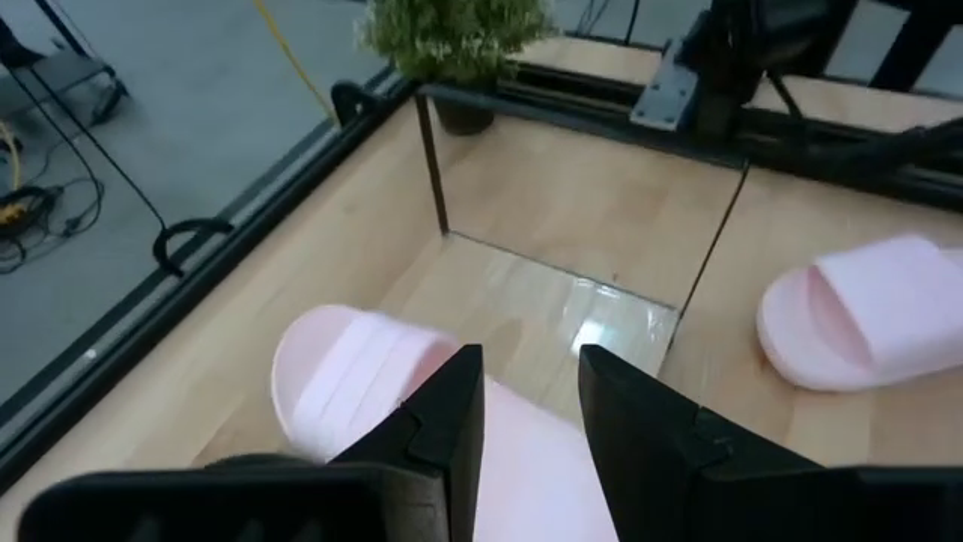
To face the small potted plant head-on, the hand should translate 4 centimetres to the left and 11 centimetres up.
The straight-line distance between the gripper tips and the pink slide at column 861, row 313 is 33 centimetres.
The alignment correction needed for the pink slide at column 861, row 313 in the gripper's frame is 25 centimetres to the right and 8 centimetres down.
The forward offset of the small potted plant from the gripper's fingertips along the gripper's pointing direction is 38 centimetres.
